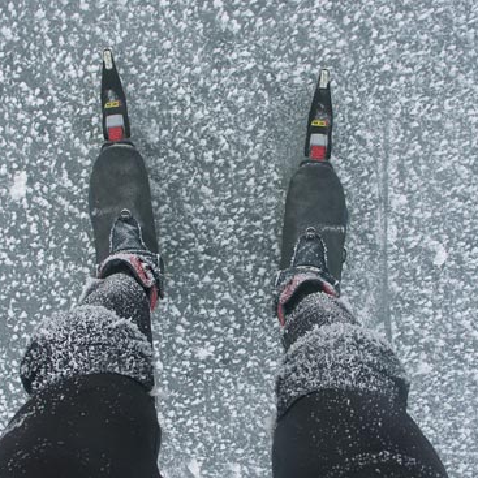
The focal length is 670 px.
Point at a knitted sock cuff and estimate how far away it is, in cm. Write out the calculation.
Pixel: (86, 348)
Edge pixels: (25, 353), (150, 344)
Size in pixels = sqrt((150 - 25)^2 + (353 - 344)^2) = 125 px
True size: about 15.0 cm
Distance from the camera = focal length * true size / size in pixels = 670 * 15.0 / 125 = 80.4 cm
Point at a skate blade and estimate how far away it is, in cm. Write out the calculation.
Pixel: (113, 102)
Edge pixels: (107, 48), (117, 140)
Size in pixels = sqrt((117 - 107)^2 + (140 - 48)^2) = 93 px
True size: about 13.5 cm
Distance from the camera = focal length * true size / size in pixels = 670 * 13.5 / 93 = 97.3 cm
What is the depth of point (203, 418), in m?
1.082
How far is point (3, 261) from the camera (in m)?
1.046
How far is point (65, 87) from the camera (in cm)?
100.9
